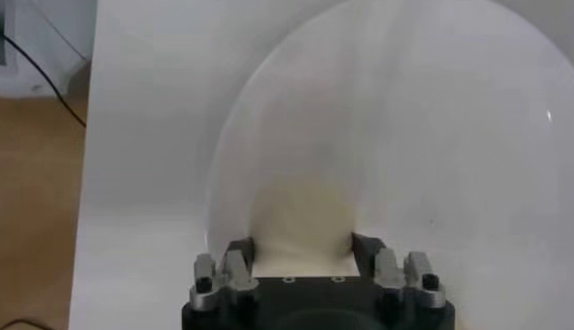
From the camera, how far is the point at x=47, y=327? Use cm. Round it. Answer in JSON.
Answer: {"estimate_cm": 94}
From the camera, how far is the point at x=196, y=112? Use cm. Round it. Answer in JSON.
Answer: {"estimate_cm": 24}
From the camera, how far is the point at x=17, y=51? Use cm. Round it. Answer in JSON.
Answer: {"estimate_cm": 67}
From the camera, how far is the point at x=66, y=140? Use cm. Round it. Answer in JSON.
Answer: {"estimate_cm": 93}
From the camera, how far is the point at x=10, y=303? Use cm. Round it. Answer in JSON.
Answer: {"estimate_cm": 92}
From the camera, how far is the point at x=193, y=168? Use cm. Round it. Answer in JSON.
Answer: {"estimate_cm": 24}
